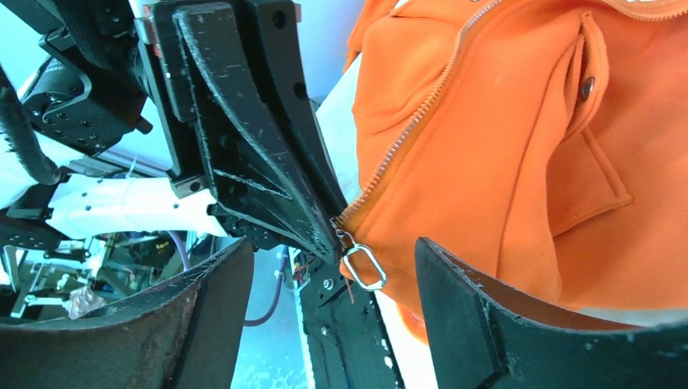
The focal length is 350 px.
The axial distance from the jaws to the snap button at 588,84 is 9.2 centimeters.
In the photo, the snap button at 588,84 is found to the right of the gripper.
